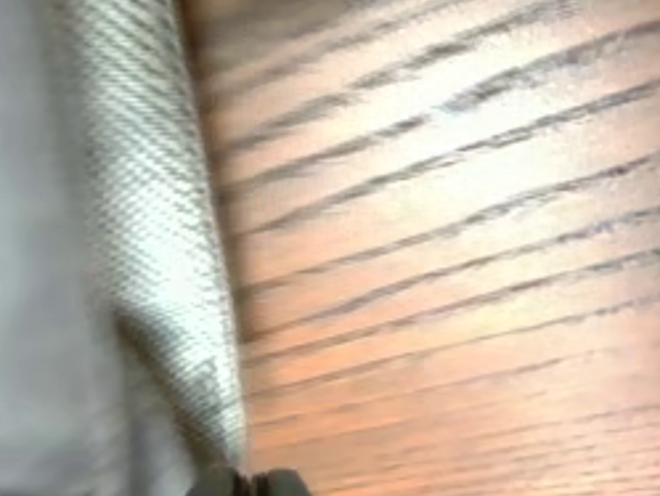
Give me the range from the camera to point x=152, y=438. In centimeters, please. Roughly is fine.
18 centimeters.
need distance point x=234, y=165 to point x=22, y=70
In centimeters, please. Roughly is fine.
3 centimeters.
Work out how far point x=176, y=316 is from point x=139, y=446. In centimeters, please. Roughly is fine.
4 centimeters.
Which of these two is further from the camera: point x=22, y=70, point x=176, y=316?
Point x=176, y=316.
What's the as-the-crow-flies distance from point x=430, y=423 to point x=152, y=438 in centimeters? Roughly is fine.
6 centimeters.
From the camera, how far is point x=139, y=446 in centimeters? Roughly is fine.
18 centimeters.
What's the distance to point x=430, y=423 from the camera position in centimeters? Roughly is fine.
17 centimeters.
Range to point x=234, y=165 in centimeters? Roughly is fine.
13 centimeters.
